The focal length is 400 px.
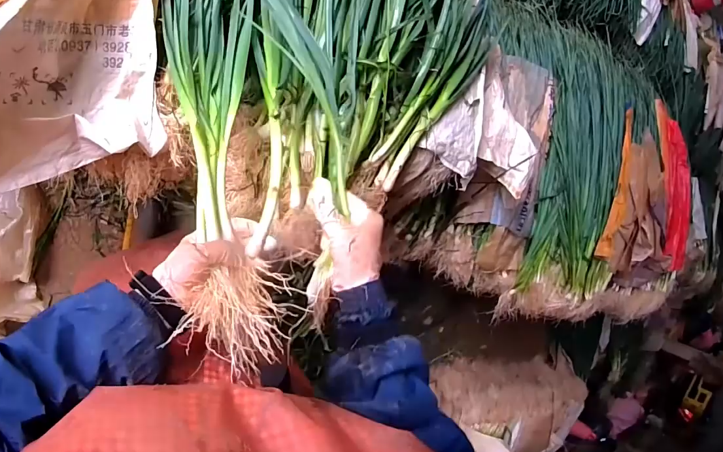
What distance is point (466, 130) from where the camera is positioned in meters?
0.70

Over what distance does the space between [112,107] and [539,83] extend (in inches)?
41.71

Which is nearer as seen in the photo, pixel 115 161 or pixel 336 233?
pixel 336 233

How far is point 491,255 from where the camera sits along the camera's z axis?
96.5cm

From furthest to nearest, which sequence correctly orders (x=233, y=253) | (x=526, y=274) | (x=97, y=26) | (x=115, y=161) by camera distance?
(x=526, y=274), (x=115, y=161), (x=97, y=26), (x=233, y=253)

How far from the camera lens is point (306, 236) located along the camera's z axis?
0.50 m

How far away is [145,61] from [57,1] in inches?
6.58

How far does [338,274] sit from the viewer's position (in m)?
0.41

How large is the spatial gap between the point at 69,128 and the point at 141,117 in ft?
0.37

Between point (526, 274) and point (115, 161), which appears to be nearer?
point (115, 161)

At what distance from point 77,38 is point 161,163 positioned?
0.792 ft

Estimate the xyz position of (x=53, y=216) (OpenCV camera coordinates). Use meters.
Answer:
(-0.896, 0.011, 0.933)

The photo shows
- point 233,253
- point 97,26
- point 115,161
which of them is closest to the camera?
point 233,253

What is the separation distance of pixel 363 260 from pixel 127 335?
23.3 centimetres

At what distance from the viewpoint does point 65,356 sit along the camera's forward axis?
0.25m

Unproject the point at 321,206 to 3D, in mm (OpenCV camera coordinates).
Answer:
(-42, -20, 415)

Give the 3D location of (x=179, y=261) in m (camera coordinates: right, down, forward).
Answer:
(-0.168, 0.038, 0.349)

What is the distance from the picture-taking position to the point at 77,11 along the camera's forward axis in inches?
16.33

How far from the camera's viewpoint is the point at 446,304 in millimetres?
1701

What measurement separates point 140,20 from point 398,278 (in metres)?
1.26

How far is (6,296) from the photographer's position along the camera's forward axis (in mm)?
857

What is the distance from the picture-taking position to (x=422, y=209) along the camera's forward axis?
35.83 inches
